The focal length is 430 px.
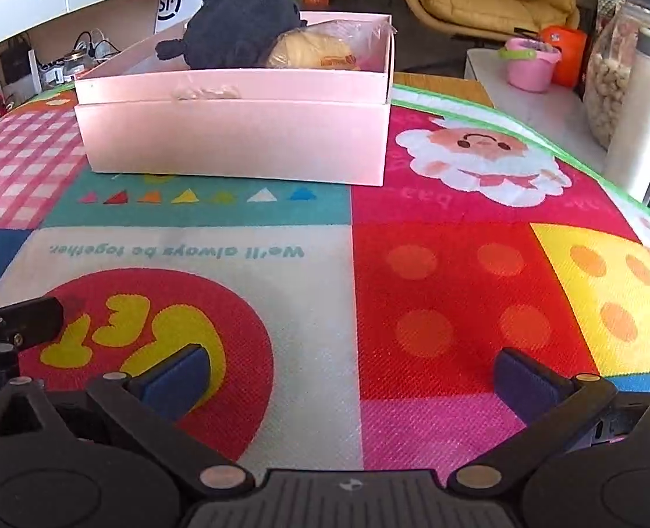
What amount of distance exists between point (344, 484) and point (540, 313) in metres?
0.15

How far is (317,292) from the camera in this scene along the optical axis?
184 millimetres

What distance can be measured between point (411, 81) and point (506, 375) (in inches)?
14.81

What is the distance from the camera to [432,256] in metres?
0.20

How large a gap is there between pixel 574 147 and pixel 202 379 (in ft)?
2.10

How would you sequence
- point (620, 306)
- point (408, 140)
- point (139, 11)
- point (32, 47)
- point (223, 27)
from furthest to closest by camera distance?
point (139, 11) > point (32, 47) > point (408, 140) > point (223, 27) > point (620, 306)

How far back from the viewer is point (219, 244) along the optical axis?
209mm

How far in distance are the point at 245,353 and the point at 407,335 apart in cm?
6.3

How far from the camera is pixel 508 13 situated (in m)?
1.40

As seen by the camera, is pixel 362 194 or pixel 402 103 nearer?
pixel 362 194

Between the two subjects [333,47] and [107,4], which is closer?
[333,47]

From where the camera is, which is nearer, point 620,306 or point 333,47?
point 620,306

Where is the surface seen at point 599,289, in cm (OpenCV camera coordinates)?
(13.3, 1.4, 18.2)

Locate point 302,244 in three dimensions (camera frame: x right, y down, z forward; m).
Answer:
(-0.011, -0.009, 0.208)

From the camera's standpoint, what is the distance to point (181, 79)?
0.708ft

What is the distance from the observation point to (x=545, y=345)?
15.8 cm

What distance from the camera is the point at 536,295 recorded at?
179 millimetres

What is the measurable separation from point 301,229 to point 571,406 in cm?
16.2

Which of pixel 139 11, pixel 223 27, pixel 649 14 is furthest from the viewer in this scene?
pixel 139 11

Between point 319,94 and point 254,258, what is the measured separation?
9.0 cm

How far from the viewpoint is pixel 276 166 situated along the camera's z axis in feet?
0.80

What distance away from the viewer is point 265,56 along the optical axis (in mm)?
239

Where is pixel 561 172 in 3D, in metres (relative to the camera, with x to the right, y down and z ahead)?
(0.166, -0.064, 0.269)
